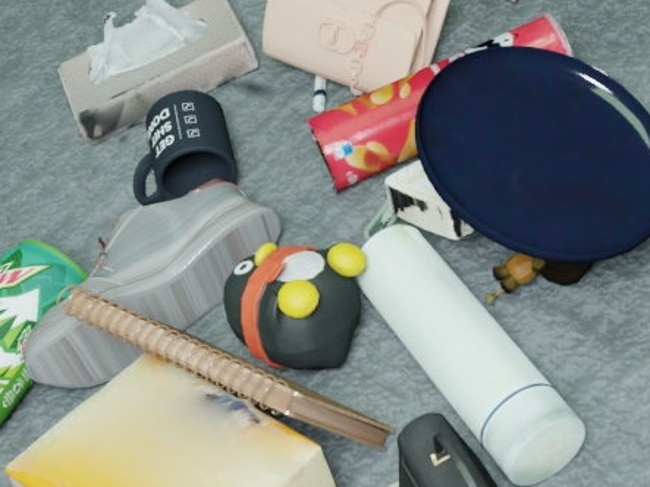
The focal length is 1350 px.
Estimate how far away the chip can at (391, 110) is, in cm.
116.7
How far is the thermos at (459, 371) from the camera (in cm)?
100.3
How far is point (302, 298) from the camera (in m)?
0.998
